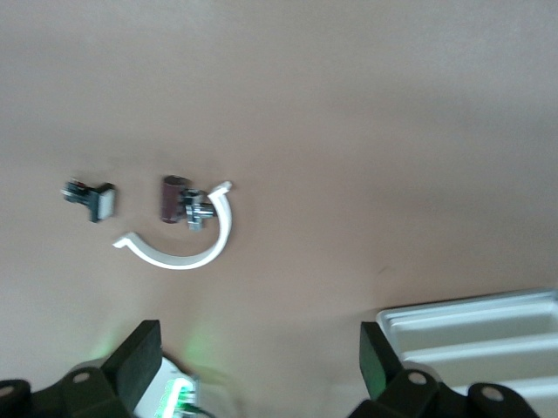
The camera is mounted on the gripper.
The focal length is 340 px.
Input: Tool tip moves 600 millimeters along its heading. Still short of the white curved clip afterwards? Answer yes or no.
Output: No
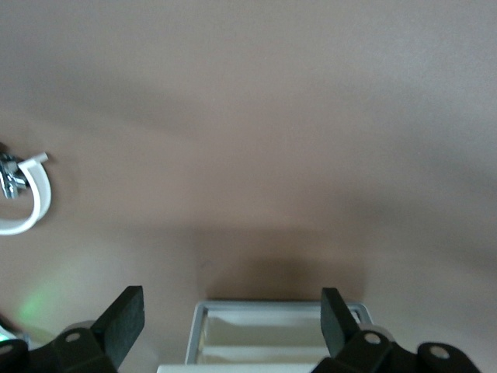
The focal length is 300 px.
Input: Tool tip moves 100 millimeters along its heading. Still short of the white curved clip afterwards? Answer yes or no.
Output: Yes
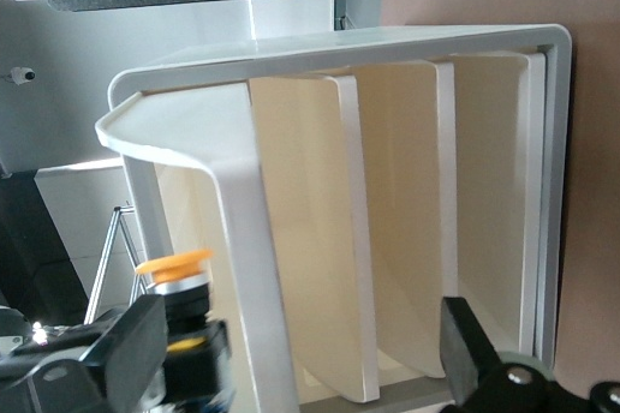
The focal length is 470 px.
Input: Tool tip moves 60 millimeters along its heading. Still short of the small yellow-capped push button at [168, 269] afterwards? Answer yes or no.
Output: Yes
